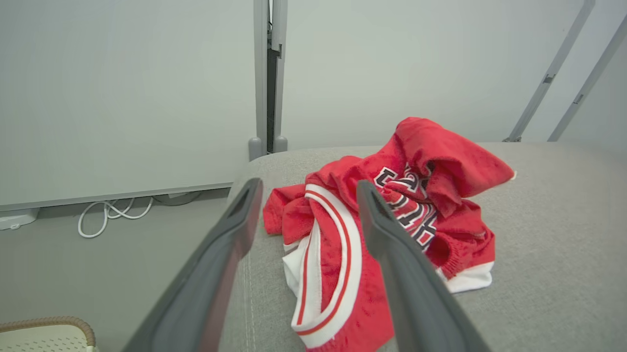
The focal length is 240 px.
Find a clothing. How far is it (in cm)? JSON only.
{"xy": [343, 230], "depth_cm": 20.3}
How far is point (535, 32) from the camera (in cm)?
74.9
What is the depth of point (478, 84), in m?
0.820
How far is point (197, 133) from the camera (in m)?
0.656
